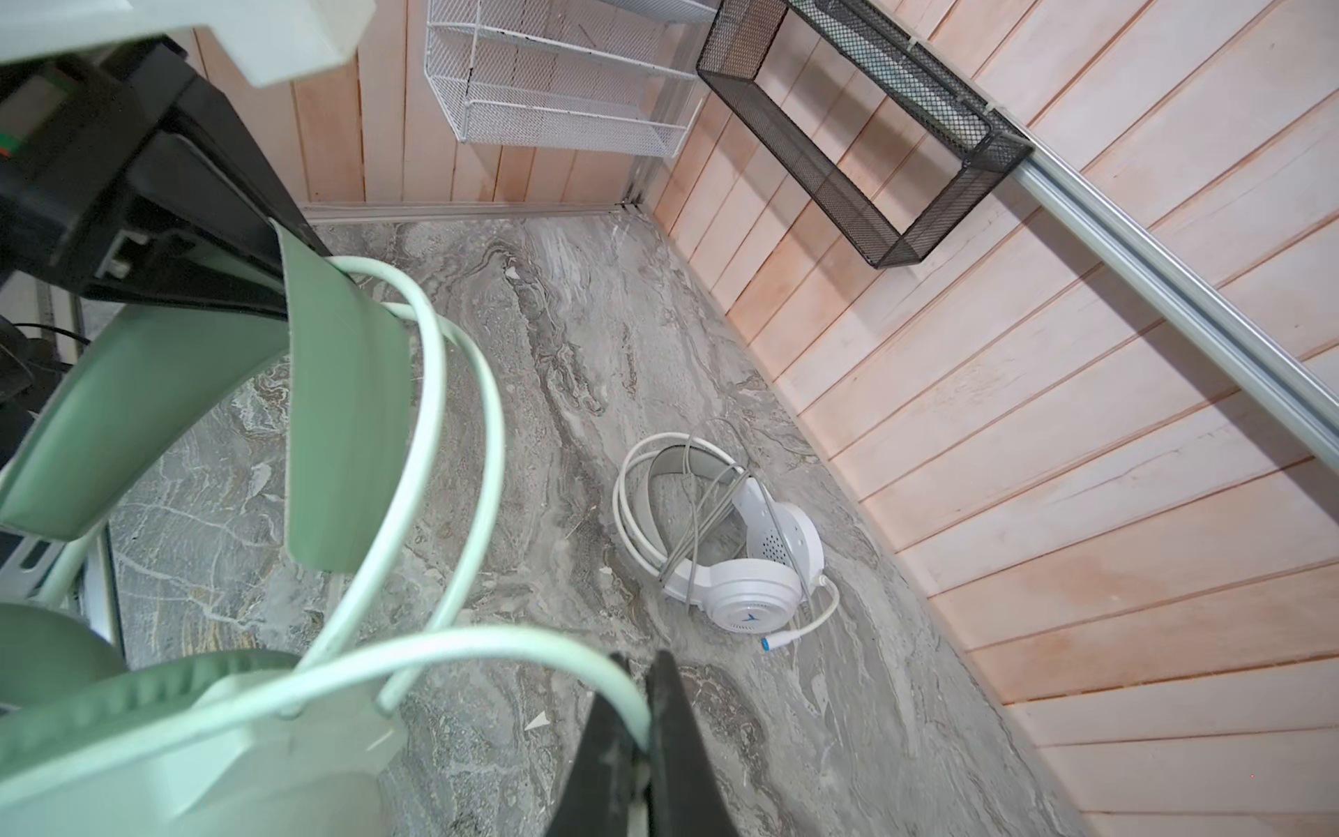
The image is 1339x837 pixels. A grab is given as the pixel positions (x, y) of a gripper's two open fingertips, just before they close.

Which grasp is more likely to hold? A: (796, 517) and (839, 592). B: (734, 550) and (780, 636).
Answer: B

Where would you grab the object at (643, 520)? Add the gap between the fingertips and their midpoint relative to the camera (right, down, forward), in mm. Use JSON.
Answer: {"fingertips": [[681, 515], [720, 537]], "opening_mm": 47, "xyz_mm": [66, 114, 484]}

